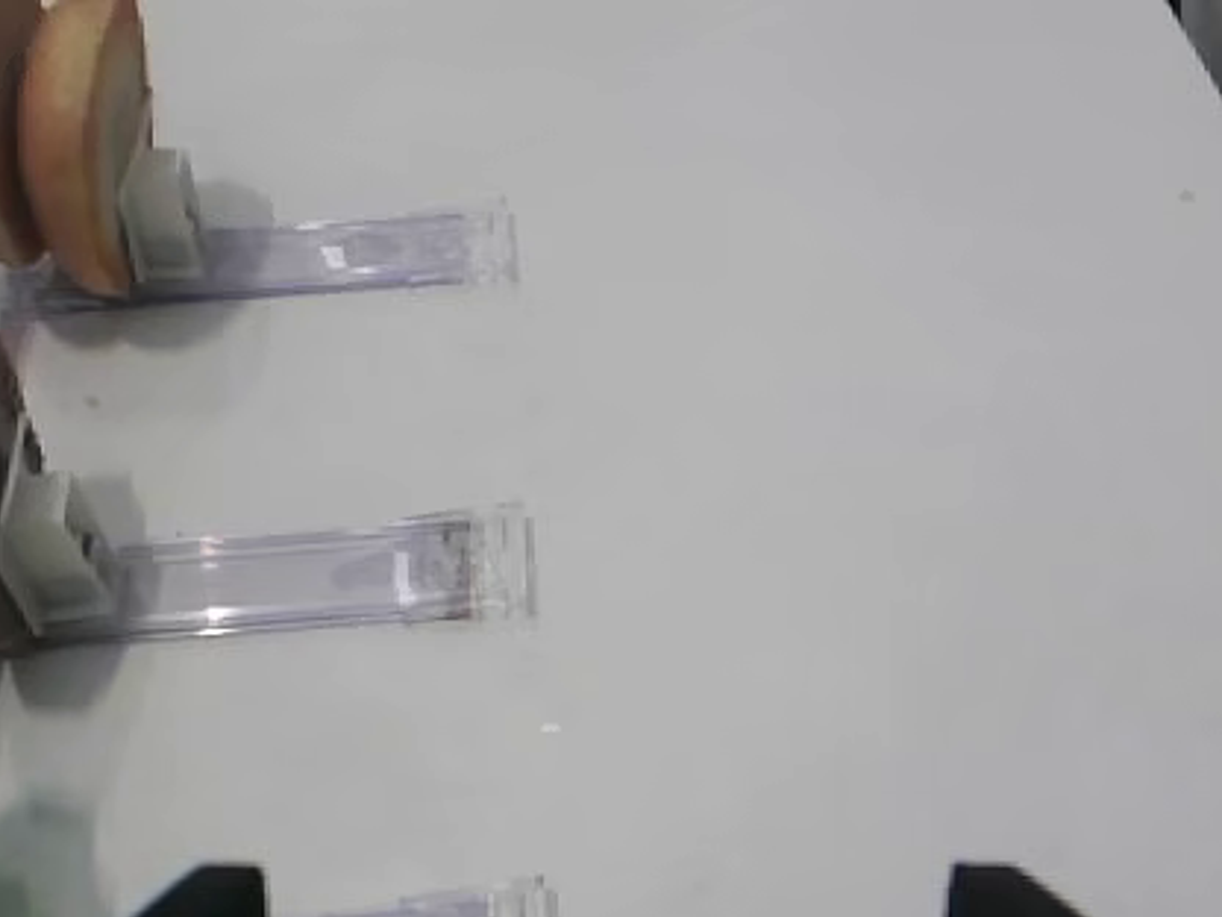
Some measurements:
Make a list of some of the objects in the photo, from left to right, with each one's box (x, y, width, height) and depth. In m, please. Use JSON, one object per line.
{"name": "bread bun slice", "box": [21, 0, 129, 297], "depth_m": 0.417}
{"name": "clear plastic rail", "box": [41, 506, 494, 141], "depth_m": 0.417}

